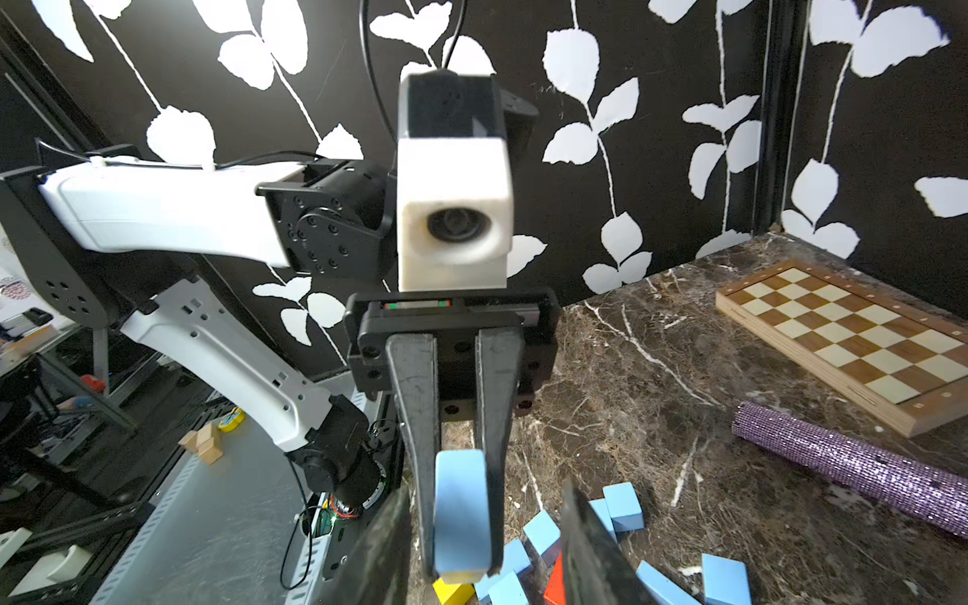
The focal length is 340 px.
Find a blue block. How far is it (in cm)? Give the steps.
Location: (460, 512)
Edge pixels: (434, 516), (489, 516)
Apparent span = 489 - 434 = 55 px
True span ≈ 1.7 cm
Distance from the camera = focal length · true span / apparent span = 340 · 1.7 / 55 = 10.5 cm
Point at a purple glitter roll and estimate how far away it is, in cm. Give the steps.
Location: (858, 465)
Edge pixels: (847, 486), (866, 443)
Apparent span = √((866 - 847)² + (486 - 443)²) = 47 px
True span ≈ 3.9 cm
Distance from the camera = focal length · true span / apparent span = 340 · 3.9 / 47 = 28.2 cm
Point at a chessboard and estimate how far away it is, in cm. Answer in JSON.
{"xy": [848, 336], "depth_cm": 38.2}
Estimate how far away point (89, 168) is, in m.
0.231
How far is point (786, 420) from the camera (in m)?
0.334
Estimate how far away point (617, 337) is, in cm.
54.2
